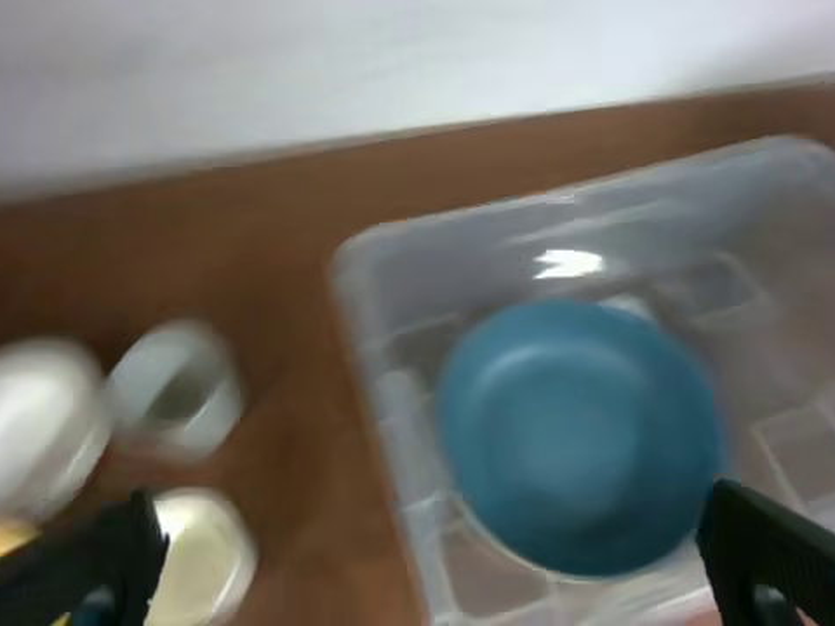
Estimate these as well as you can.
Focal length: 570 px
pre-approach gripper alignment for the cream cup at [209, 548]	166 mm to the left, then 262 mm down
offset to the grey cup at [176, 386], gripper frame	198 mm to the left, then 165 mm down, then 288 mm forward
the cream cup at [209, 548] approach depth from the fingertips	222 mm
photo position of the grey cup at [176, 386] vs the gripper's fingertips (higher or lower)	higher
